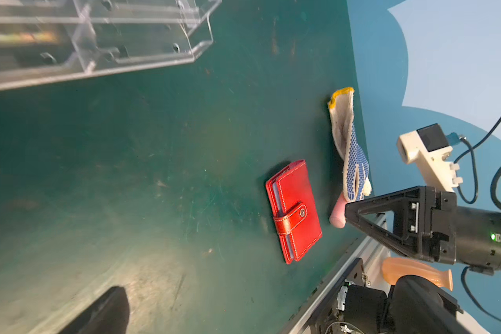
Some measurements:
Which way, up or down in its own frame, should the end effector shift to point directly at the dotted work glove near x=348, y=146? Move the gripper down.
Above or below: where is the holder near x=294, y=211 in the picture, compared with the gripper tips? The holder near x=294, y=211 appears above the gripper tips in the picture.
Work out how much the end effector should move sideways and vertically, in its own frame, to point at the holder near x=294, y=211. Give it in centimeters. It's 4.3 cm to the right and 13.3 cm down in the gripper's frame.
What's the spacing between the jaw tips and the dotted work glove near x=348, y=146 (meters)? It measures 0.376 m.
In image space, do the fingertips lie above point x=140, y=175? No.
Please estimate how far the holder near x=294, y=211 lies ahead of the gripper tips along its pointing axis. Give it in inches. I'd say 7.2 in.
